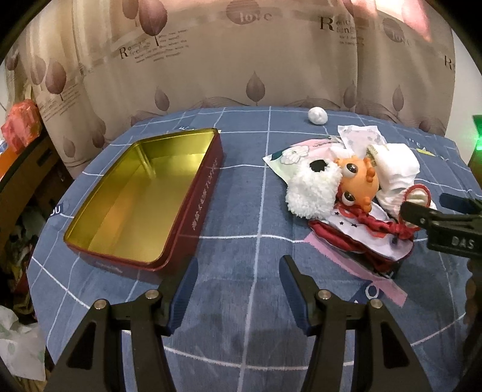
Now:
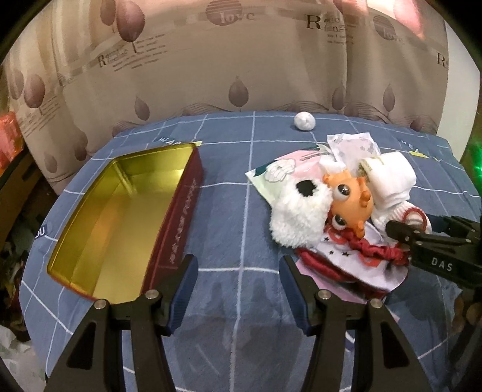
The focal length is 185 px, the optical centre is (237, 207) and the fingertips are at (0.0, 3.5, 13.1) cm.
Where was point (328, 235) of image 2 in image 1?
[338, 211]
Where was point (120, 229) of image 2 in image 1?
[140, 206]
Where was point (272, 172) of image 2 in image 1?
[288, 156]
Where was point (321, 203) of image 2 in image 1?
[332, 176]
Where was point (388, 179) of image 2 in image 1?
[392, 163]
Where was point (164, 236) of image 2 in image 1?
[187, 208]
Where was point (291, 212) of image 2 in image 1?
[305, 183]
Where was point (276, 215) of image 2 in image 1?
[291, 188]
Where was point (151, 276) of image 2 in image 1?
[172, 243]
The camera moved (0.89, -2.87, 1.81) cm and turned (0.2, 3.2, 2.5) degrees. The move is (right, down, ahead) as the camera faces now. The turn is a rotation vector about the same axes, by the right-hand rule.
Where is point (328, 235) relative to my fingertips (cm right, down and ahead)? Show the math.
Same point in image 1: (338, 211)
Lens distortion: too large to triangulate
Depth by eye ~ 16.8 cm
Right of the camera ~ 9.2 cm
Down from the camera ~ 2.8 cm
Offset = (right, down, depth) - fingertips = (9.2, 2.8, 16.8) - (0.0, 3.5, 13.1) = (9.2, -0.7, 3.7) cm
Between the fingers? no
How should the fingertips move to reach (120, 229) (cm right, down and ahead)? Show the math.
Same point in image 1: (140, 206)
Lens distortion: too large to triangulate
Depth by eye ~ 22.8 cm
Right of the camera ~ -16.8 cm
Down from the camera ~ 3.1 cm
Offset = (right, down, depth) - fingertips = (-16.8, 3.1, 22.8) - (0.0, 3.5, 13.1) = (-16.8, -0.4, 9.7) cm
Between the fingers? no
